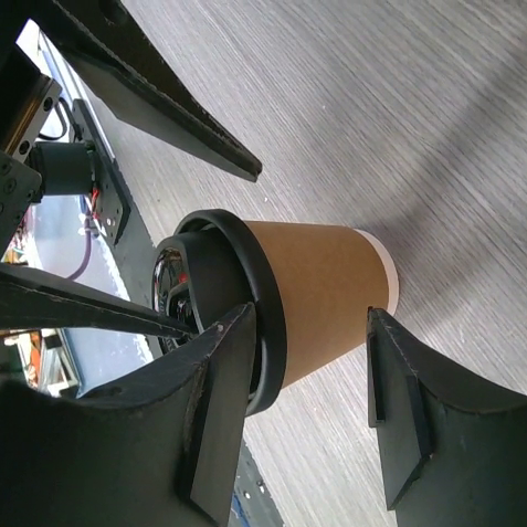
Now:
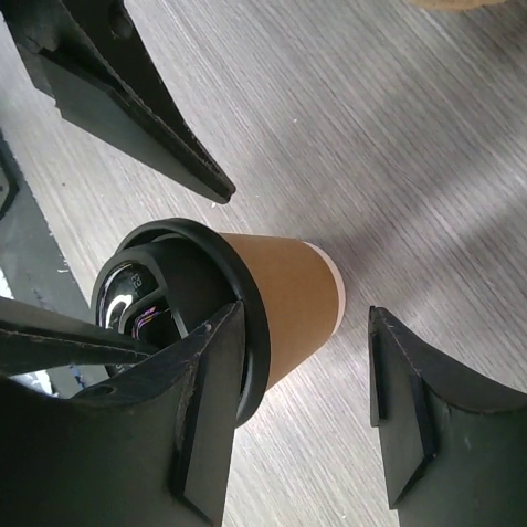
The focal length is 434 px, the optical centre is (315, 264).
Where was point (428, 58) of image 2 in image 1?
[433, 16]
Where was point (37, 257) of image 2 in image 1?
[144, 266]
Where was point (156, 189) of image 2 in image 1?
[222, 192]
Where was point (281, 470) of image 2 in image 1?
[339, 453]
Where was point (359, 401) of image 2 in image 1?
hidden
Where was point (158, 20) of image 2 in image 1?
[213, 42]
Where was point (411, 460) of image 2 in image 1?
on the gripper
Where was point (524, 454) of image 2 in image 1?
on the gripper
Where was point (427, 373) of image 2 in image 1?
on the gripper
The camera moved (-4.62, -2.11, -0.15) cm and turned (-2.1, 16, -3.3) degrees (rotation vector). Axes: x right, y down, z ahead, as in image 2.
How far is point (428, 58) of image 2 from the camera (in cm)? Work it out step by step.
Same point in image 1: (433, 16)
Lens distortion: small
Corrected for the turn = (433, 16) rotated by (2.1, -16, 3.3) degrees = (324, 9)
Parallax in x = 324 − 428 = -104 px
Pixels from centre = 324 − 315 = 9 px
Depth = (focal length × move right − pixels from centre × move ahead) ÷ parallax = (434 × (-4.62) − 9 × (-0.15)) ÷ (-104) = (-2005.08 − (-1.35)) ÷ (-104) = -2003.73 ÷ (-104) = 19.3 cm
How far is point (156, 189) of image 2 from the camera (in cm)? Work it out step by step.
Same point in image 1: (222, 192)
Lens distortion: small
Corrected for the turn = (222, 192) rotated by (2.1, -16, 3.3) degrees = (88, 157)
Parallax in x = 88 − 156 = -68 px
Pixels from centre = 88 − 315 = -227 px
Depth = (focal length × move right − pixels from centre × move ahead) ÷ parallax = (434 × (-4.62) − (-227) × (-0.15)) ÷ (-68) = (-2005.08 − 34.05) ÷ (-68) = -2039.13 ÷ (-68) = 30.0 cm
